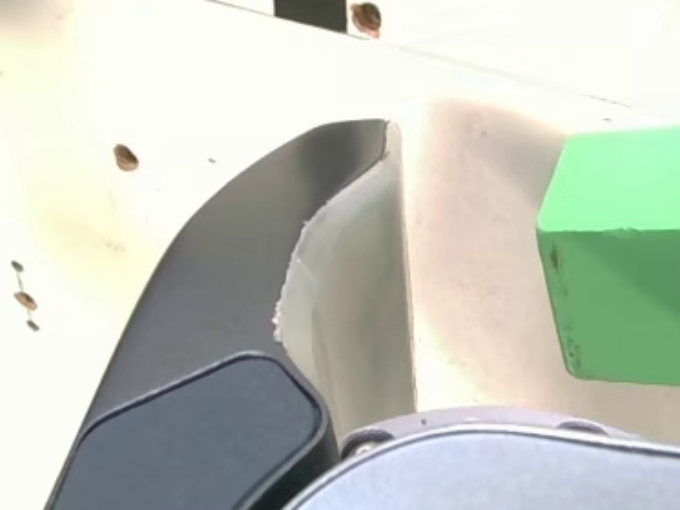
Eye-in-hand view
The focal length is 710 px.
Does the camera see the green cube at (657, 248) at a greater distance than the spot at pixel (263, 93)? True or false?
False
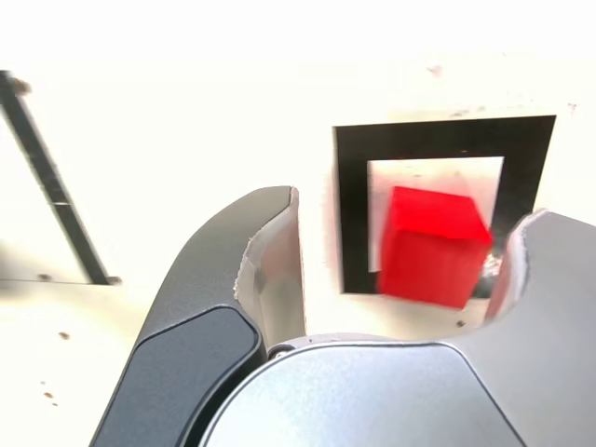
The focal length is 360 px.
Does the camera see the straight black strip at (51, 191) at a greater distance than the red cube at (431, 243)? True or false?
True
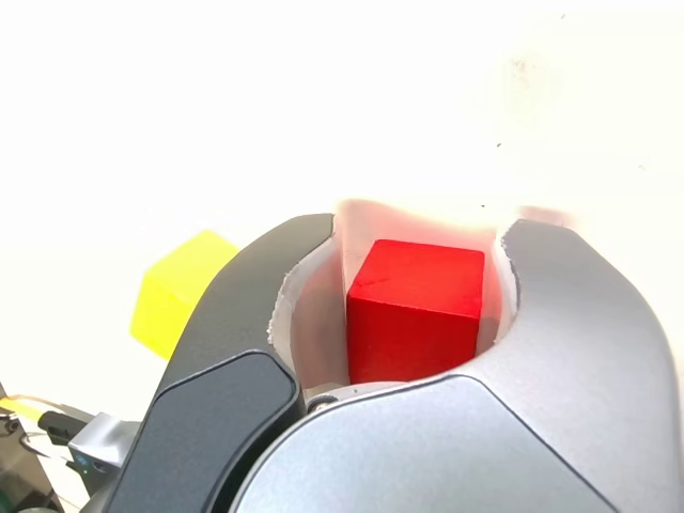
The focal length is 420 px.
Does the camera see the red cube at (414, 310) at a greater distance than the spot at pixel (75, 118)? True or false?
False
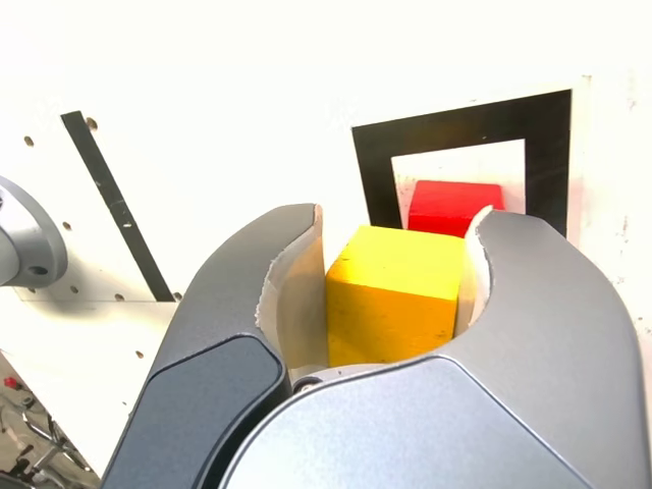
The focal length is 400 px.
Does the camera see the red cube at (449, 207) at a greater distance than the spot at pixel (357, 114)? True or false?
False
